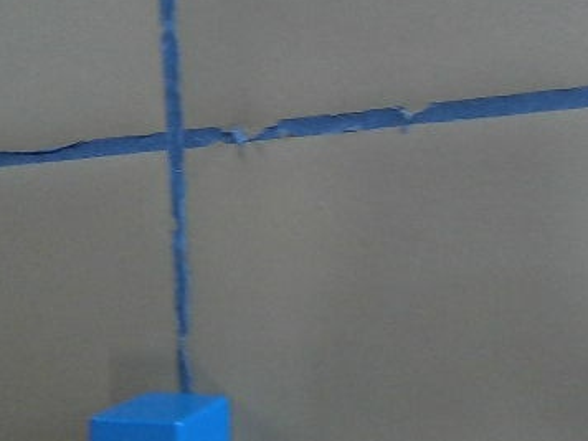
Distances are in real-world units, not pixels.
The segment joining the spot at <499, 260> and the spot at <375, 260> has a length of 6 centimeters.
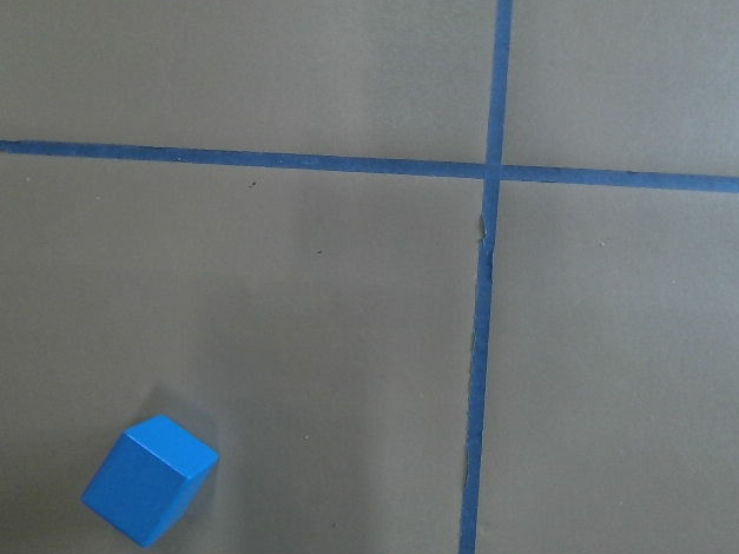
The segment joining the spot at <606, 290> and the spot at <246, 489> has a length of 27 centimeters.
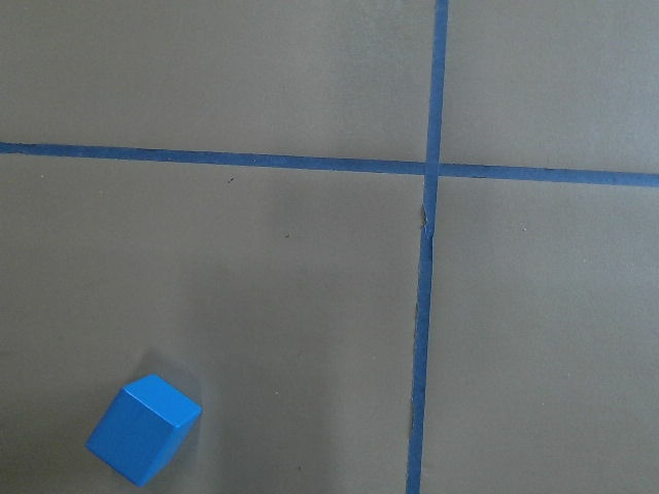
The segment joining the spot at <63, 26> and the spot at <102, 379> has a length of 30 centimeters.
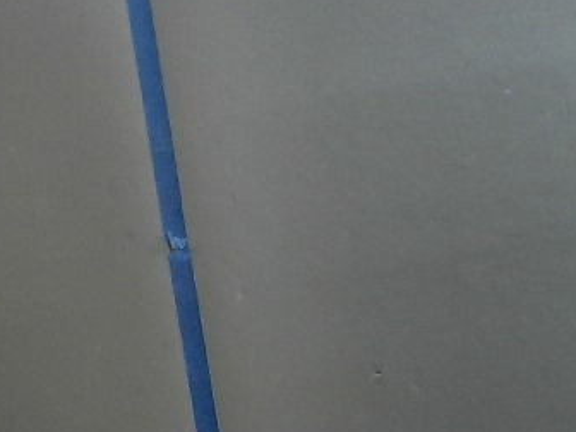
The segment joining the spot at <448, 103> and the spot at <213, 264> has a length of 12 centimeters.
